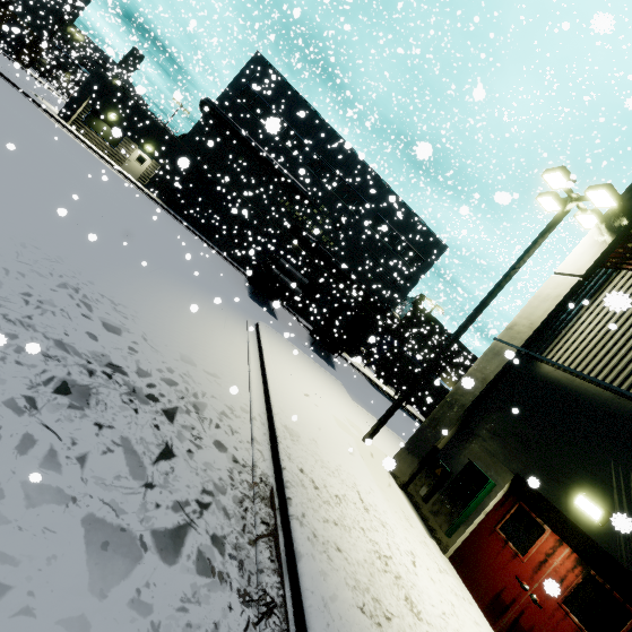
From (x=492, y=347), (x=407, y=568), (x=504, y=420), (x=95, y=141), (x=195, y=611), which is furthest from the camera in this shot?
(x=95, y=141)

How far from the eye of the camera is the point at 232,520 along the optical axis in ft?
14.6

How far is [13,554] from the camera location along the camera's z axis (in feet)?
8.31

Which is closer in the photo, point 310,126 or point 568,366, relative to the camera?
point 568,366

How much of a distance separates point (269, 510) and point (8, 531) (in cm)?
307

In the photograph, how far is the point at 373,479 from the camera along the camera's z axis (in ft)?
29.1

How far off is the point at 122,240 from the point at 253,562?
1077 cm

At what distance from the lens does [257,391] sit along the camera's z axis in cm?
866

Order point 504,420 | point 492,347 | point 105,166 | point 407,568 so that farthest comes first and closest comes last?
point 105,166
point 492,347
point 504,420
point 407,568

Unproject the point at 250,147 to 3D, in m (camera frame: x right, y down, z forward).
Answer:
(-5.63, -14.42, 30.14)

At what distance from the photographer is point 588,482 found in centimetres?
683

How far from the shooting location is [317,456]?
745 cm

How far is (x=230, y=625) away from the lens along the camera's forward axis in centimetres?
330

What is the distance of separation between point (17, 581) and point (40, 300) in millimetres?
4097

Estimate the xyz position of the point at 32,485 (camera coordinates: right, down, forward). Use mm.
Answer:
(-2342, 1388, 3017)

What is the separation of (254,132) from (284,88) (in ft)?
14.9

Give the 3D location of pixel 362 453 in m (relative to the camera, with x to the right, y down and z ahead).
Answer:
(1.25, 3.74, 10.09)

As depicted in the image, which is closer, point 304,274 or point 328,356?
point 328,356

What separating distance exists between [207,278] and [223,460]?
42.3 feet

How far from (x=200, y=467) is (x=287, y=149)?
31.8m

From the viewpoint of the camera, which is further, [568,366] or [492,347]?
[492,347]

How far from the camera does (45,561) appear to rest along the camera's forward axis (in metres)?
2.65

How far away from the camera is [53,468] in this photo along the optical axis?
10.7 feet
